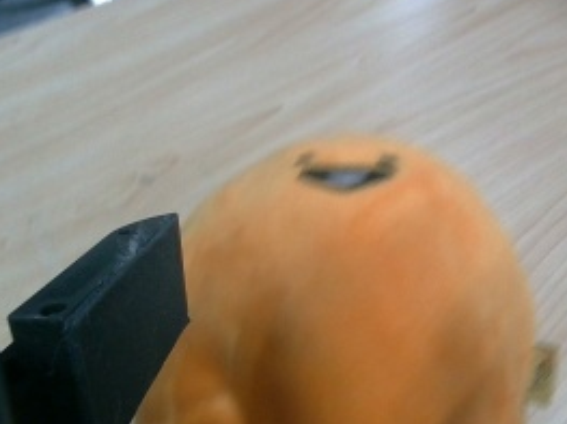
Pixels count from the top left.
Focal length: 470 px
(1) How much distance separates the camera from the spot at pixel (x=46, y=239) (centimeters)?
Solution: 26.5 centimeters.
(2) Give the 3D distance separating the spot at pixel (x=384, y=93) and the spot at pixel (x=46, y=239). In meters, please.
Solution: 0.216 meters.
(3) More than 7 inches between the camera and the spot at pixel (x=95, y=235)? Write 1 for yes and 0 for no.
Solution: 1
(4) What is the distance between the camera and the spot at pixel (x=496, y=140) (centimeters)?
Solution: 26.5 centimeters.
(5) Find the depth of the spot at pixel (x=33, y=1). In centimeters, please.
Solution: 170.5 centimeters.
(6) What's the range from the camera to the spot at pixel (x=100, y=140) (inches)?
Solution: 12.1 inches.
